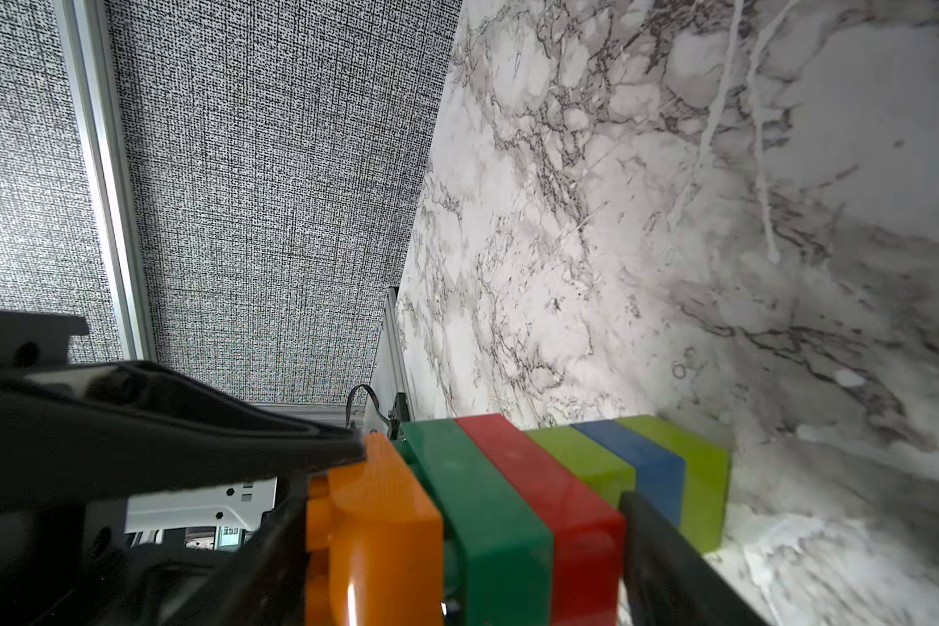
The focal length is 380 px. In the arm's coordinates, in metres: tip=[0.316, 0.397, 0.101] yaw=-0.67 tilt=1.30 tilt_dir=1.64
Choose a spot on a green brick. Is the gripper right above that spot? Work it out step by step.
Green brick: pixel (578, 453)
Spot straight below the gripper: (710, 505)
Error right in the picture ≈ 0.001 m
Error up in the picture ≈ 0.015 m
Picture right, in the arm's axes = (cos(yaw), sin(yaw)) = (cos(-0.67), sin(-0.67)) = (0.784, -0.621)
Picture up, in the arm's axes = (-sin(yaw), cos(yaw)) = (0.621, 0.784)
Move = error right × picture right + error up × picture up = 0.001 × (0.784, -0.621) + 0.015 × (0.621, 0.784) = (0.010, 0.011) m
Target = tip + move = (0.316, 0.397) + (0.010, 0.011) = (0.326, 0.408) m
Length of the move = √(0.010² + 0.011²) = 0.015 m
Lined up (within 0.02 m)? 0.015 < 0.02, so yes
